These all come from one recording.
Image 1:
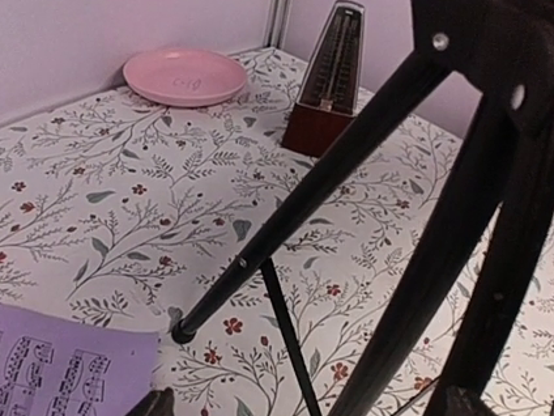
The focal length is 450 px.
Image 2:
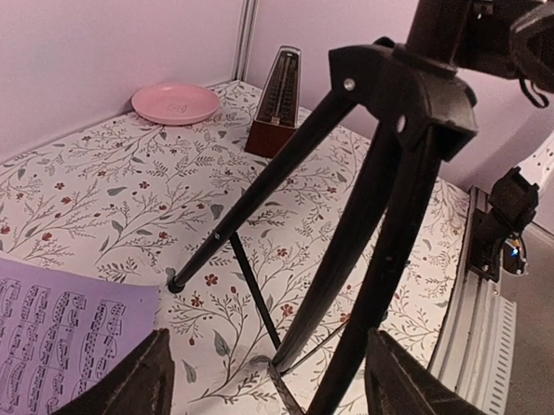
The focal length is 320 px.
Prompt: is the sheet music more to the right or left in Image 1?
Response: Left.

